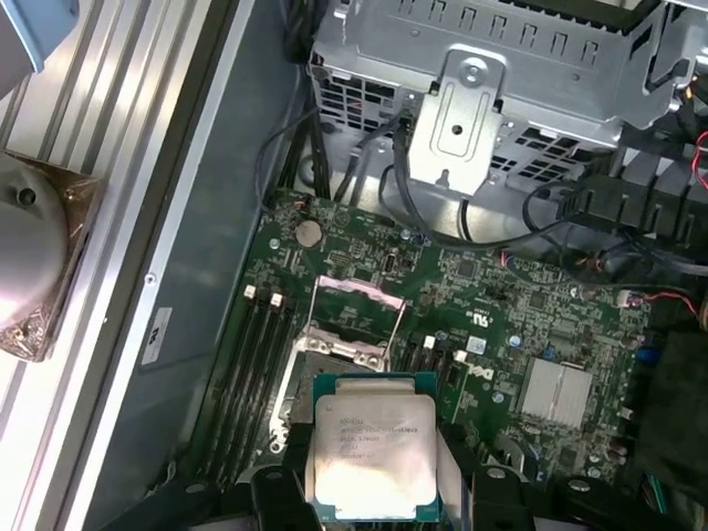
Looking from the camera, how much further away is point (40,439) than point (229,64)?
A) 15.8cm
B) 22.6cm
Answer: A
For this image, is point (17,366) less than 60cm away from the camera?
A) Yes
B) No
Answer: A
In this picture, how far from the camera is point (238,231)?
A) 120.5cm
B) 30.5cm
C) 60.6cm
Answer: B
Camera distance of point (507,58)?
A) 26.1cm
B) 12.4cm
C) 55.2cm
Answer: A
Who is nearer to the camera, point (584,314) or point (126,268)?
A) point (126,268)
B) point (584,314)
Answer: A
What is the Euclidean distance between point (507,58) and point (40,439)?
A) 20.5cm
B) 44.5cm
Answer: B
